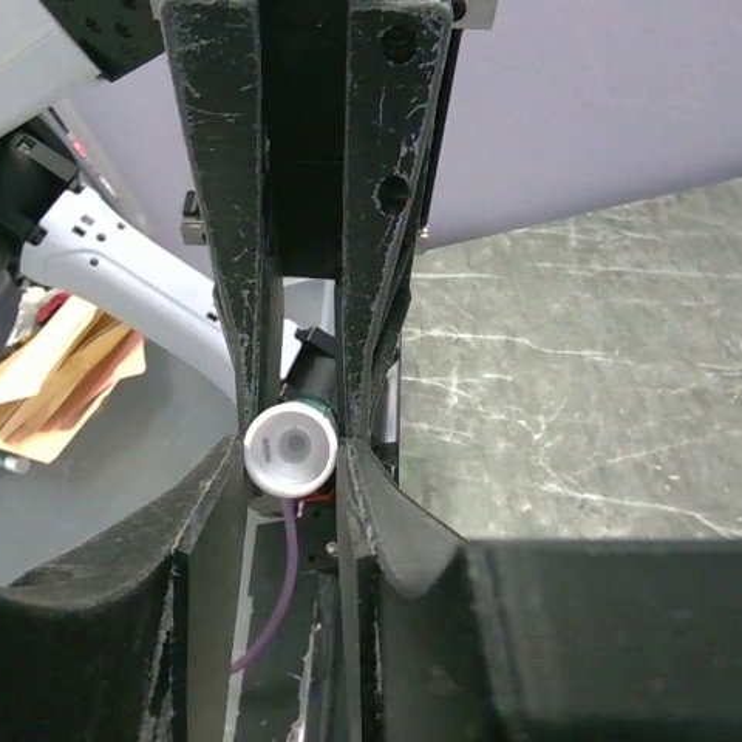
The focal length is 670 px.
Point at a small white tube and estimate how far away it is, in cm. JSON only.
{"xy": [292, 432], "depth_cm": 14.3}
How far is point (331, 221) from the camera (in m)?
0.180
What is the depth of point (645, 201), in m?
0.668
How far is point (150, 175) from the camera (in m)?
0.737
